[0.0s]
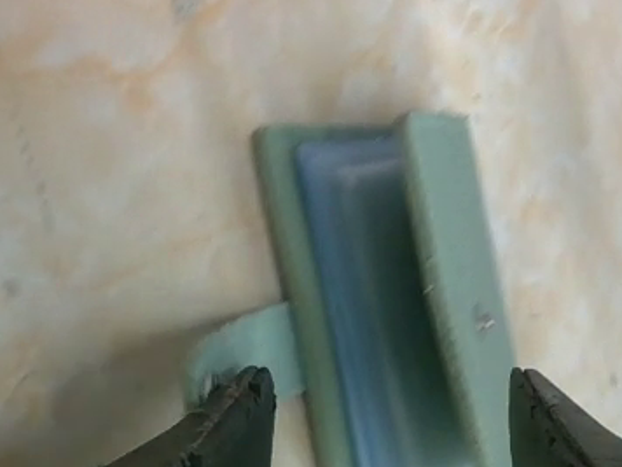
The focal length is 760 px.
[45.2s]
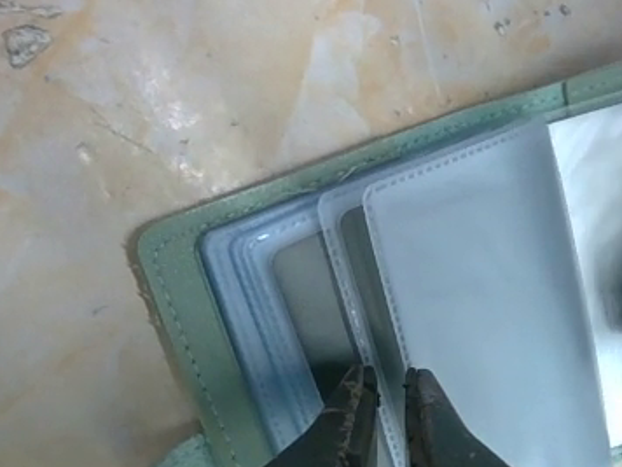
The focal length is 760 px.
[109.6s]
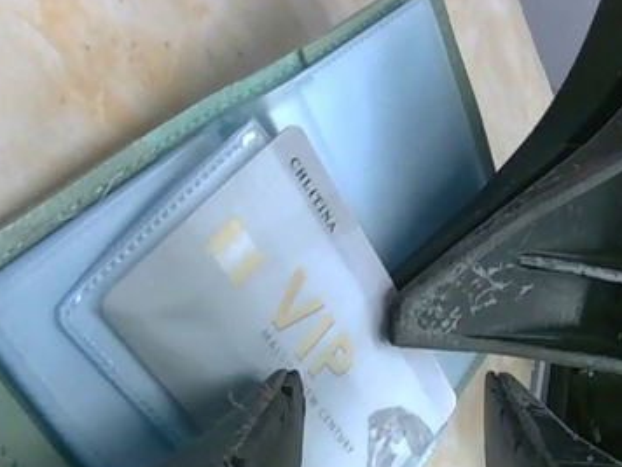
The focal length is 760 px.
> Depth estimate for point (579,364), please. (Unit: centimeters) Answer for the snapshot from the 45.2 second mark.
That's 18.1 centimetres.
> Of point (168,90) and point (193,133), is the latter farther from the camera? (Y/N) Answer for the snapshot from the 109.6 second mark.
N
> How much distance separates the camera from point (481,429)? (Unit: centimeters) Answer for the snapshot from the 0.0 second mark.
I'd say 16.6 centimetres.
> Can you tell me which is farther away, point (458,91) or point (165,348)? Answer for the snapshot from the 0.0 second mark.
Point (458,91).
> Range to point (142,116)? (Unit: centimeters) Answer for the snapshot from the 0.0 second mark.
Roughly 15.9 centimetres.
